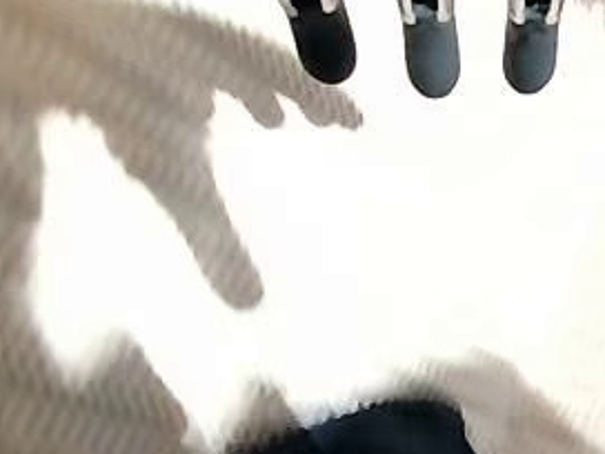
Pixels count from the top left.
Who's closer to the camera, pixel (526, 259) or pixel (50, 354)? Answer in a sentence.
Comparing pixel (526, 259) with pixel (50, 354), the nearer to the camera is pixel (50, 354).

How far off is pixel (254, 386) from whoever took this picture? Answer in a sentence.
From the viewpoint of this photo, pixel (254, 386) is 26.1 cm away.

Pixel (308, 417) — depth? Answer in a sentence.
From the lens, pixel (308, 417) is about 26.3 cm away.

